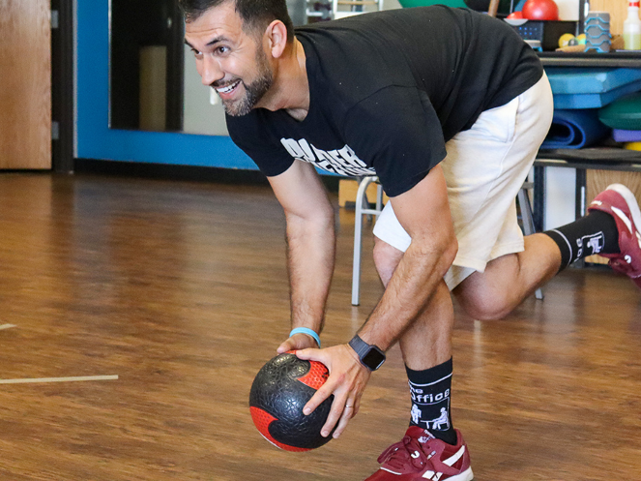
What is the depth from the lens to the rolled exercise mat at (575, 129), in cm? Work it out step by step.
Opposite edges: (549, 130), (610, 129)
Physical size across the view ≈ 23.1 cm
Apparent size = sqrt((610 - 549)^2 + (130 - 129)^2) = 61 px
Focal length ≈ 1090 px
Distance = focal length * physical size / apparent size = 1090 * 23.1 / 61 = 412.8 cm
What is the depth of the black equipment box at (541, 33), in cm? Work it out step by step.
Opposite edges: (513, 27), (576, 28)
Physical size across the view ≈ 23.6 cm
Apparent size = sqrt((576 - 513)^2 + (28 - 27)^2) = 63 px
Distance = focal length * physical size / apparent size = 1090 * 23.6 / 63 = 408.3 cm
